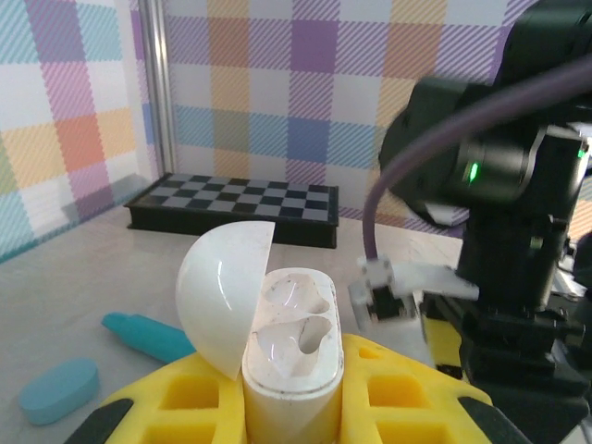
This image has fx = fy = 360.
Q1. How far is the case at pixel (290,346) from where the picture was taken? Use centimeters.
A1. Around 6.8 cm

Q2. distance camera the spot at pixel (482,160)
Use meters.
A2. Around 0.170 m

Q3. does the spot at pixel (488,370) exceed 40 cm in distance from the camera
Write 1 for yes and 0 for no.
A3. 0

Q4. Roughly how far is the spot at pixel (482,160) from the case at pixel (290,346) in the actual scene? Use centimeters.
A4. Around 14.6 cm

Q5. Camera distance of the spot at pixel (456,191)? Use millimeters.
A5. Around 176 mm

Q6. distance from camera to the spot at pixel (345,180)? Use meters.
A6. Around 0.756 m

